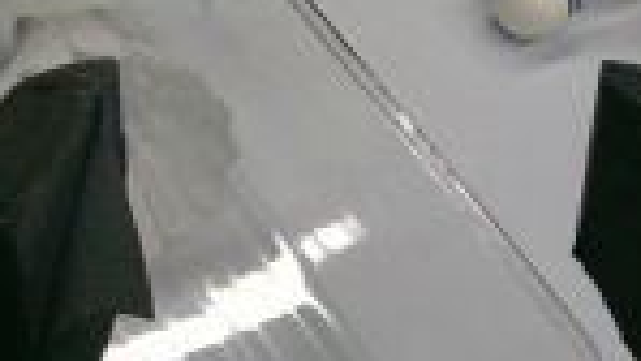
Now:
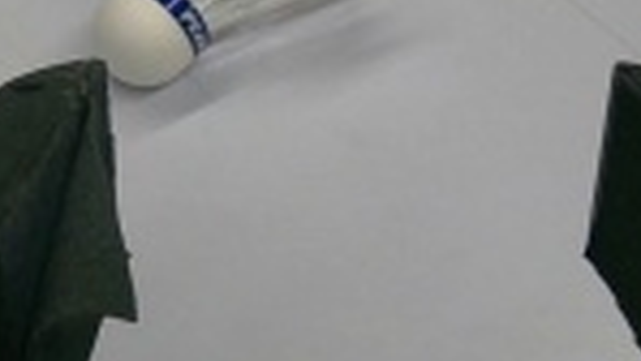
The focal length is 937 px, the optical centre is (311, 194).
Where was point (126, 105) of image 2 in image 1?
[507, 51]
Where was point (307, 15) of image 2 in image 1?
[635, 3]
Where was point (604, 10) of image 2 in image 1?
out of view
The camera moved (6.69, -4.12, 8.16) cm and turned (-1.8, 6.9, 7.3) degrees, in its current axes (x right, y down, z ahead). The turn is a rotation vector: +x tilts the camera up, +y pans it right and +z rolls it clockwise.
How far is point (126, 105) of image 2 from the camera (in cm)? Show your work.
Same point in image 1: (507, 51)
Lens distortion: small
With the camera's turn undone = (507, 51) rotated by (1.8, -6.9, -7.3) degrees = (371, 7)
Disparity in x = 371 - 126 = 245 px
Pixels from centre = 371 - 311 = 60 px
Depth = (focal length * move right - pixels from centre * move ahead) / disparity = (937 * 6.69 - 60 * 8.16) / 245 = (6268.53 - 489.6) / 245 = 5778.93 / 245 = 23.6 cm
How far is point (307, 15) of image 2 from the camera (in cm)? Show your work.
Same point in image 1: (635, 3)
Lens distortion: small
With the camera's turn undone = (635, 3) rotated by (1.8, -6.9, -7.3) degrees = (488, -53)
Disparity in x = 488 - 307 = 181 px
Pixels from centre = 488 - 311 = 177 px
Depth = (focal length * move right - pixels from centre * move ahead) / disparity = (937 * 6.69 - 177 * 8.16) / 181 = (6268.53 - 1444.32) / 181 = 4824.21 / 181 = 26.7 cm
